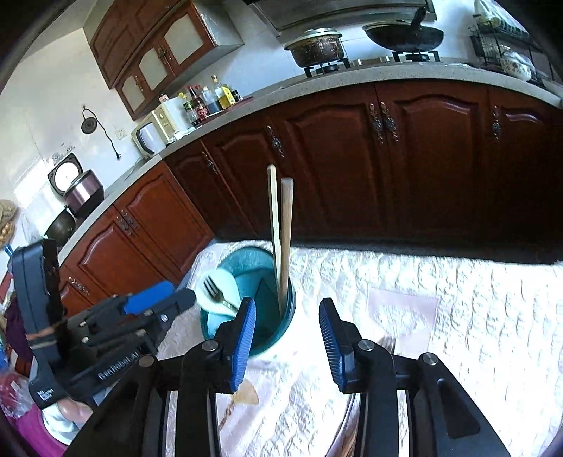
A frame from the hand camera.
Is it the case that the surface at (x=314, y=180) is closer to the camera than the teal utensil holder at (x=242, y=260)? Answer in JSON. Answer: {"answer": false}
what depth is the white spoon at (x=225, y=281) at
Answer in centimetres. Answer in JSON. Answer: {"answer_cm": 26.1}
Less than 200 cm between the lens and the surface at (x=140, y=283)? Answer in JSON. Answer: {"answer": true}
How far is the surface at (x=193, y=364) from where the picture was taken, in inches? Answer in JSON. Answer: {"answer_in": 2.7}
